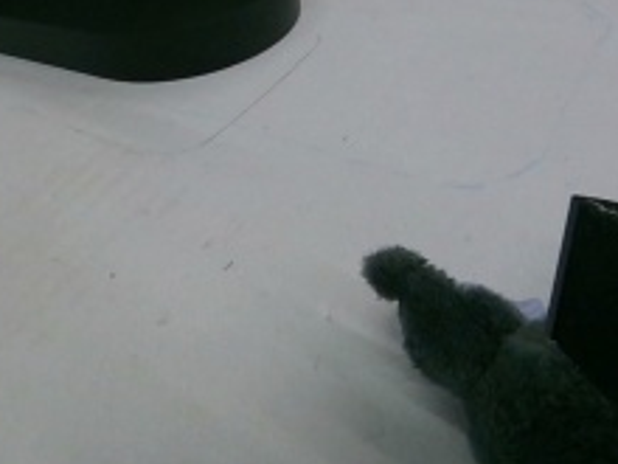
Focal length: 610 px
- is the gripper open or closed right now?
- i can't tell, since no pair of gripper fingers is clearly visible in this view.
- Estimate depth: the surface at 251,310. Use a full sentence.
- The camera's distance to the surface at 251,310 comes out to 20.8 centimeters.
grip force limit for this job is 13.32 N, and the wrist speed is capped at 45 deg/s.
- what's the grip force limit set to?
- the grip force limit is 13.32 N.
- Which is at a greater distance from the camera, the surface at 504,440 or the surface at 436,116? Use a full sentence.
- Measured from the camera, the farther of the surface at 504,440 and the surface at 436,116 is the surface at 436,116.
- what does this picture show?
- it shows a dark fuzzy plush item on a marked-up pale surface, with parts of two dark objects at the edges of the frame.
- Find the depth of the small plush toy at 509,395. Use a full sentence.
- Looking through the camera, the small plush toy at 509,395 is about 14.0 centimeters away.
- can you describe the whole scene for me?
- a whitish surface with faint curved lines and small marks fills most of the view. a dark, fuzzy plush-looking thing comes in from the bottom right, next to a flat black panel at the right edge. part of a smooth dark object with a rounded edge shows at the top left.
